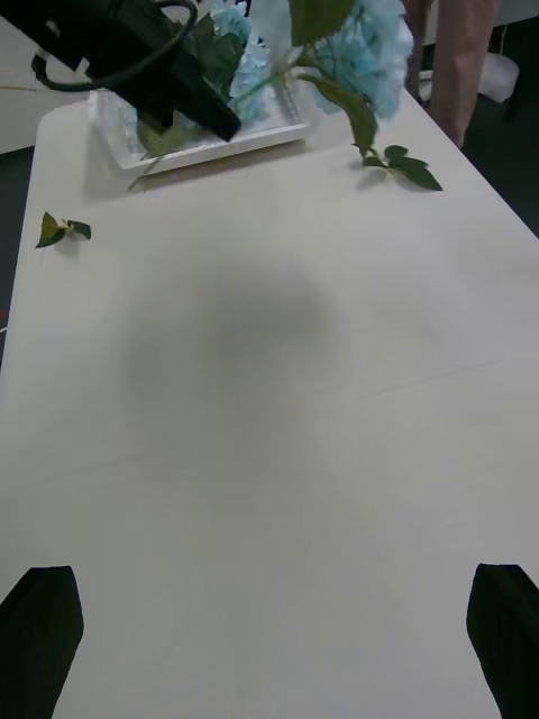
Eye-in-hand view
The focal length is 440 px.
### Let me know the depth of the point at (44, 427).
0.519 m

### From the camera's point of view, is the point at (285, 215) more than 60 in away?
nope

